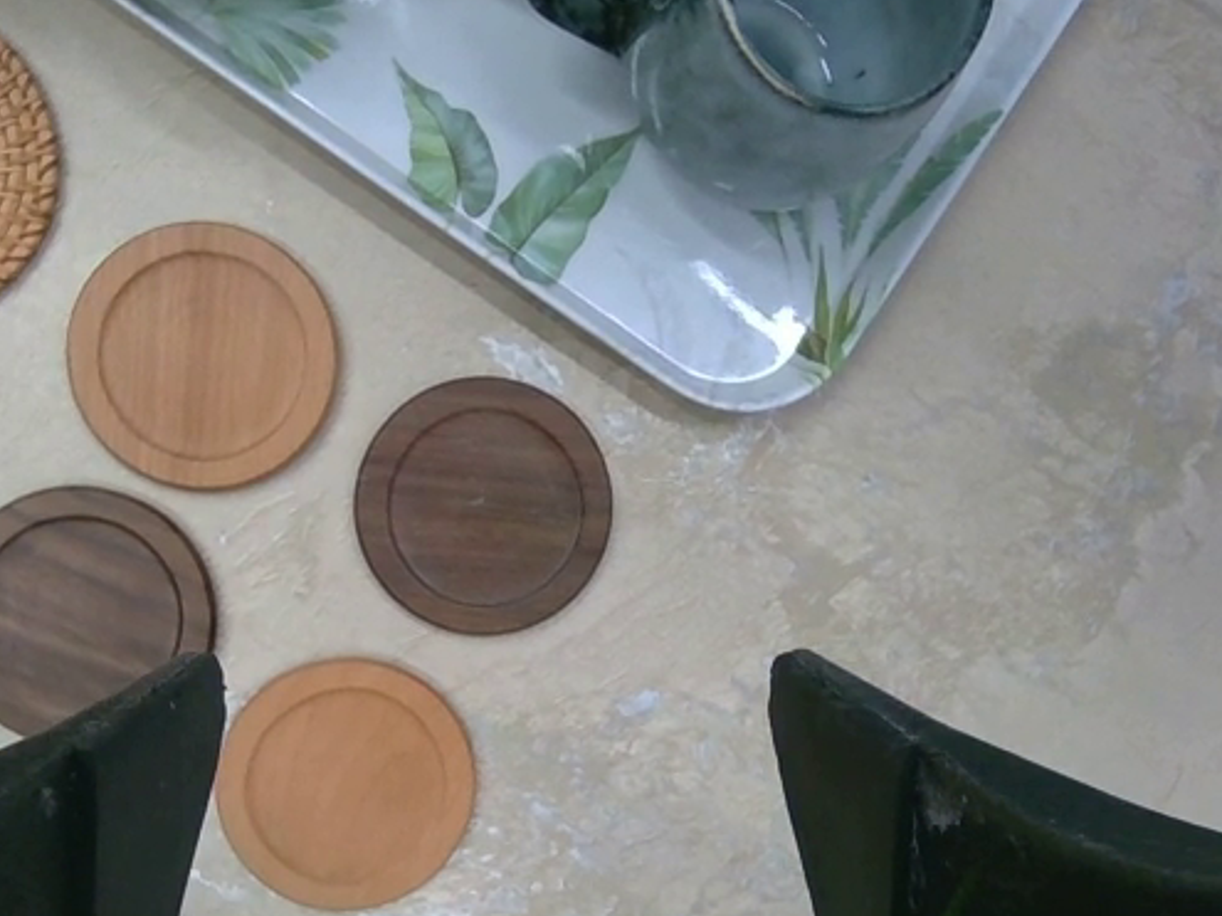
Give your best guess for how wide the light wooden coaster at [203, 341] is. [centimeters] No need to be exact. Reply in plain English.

That'd be about 9 centimeters.

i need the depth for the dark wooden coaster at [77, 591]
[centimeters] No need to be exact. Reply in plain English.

The depth is 33 centimeters.

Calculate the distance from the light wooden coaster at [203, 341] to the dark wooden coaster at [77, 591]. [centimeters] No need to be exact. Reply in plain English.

Just about 9 centimeters.

